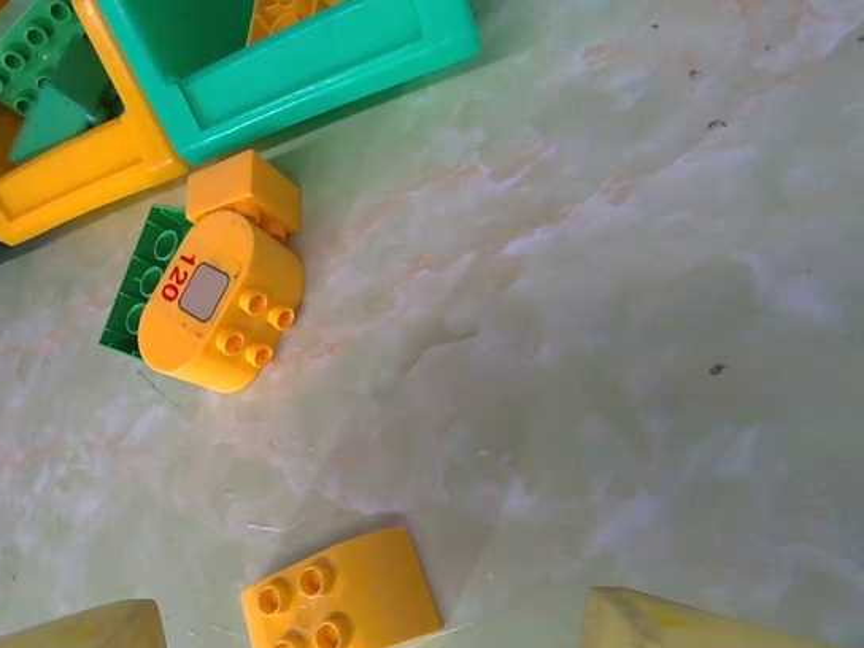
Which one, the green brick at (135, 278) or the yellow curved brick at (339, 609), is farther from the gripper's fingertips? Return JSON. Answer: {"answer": "green brick"}
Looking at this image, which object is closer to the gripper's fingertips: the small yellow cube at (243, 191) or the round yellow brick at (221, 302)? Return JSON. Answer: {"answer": "round yellow brick"}
